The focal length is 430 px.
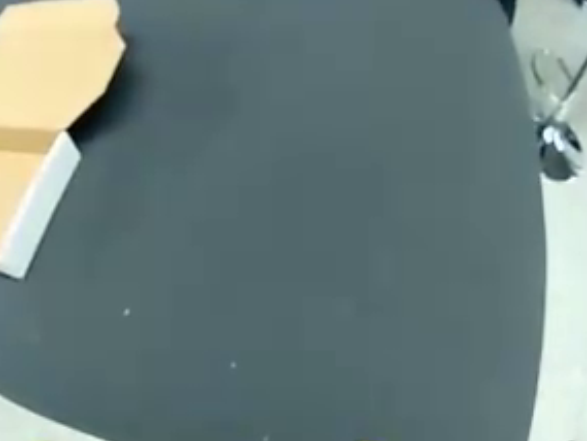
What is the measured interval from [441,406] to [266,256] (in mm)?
189

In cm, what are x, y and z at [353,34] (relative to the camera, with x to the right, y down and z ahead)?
(8.1, -22.6, 48.9)

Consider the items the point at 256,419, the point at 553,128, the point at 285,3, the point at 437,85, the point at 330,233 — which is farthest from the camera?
the point at 553,128

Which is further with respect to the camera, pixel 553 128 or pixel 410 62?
pixel 553 128

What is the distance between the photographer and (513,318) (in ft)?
1.115

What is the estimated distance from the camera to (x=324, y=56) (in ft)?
1.531

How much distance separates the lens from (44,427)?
3.002 ft

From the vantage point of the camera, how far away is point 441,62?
47.4cm

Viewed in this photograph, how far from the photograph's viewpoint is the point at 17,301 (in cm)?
32.6

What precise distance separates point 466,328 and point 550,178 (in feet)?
4.358

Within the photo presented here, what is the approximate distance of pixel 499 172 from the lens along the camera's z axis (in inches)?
16.01

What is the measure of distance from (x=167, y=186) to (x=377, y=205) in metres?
0.190

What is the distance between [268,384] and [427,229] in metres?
0.190

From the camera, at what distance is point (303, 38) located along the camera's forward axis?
481 mm

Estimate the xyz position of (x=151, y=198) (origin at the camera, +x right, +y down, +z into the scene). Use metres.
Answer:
(-0.127, -0.021, 0.376)

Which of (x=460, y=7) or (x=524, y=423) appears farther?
(x=460, y=7)

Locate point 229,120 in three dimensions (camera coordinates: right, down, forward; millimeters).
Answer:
(-60, -100, 419)

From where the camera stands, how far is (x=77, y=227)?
1.185 feet

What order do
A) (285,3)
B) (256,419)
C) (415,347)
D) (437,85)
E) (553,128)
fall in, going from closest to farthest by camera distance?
(256,419) → (415,347) → (437,85) → (285,3) → (553,128)

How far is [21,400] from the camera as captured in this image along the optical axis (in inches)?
11.31

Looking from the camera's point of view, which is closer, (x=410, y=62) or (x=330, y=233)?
(x=330, y=233)

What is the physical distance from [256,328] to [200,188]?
5.39 inches

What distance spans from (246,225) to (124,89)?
0.223 meters
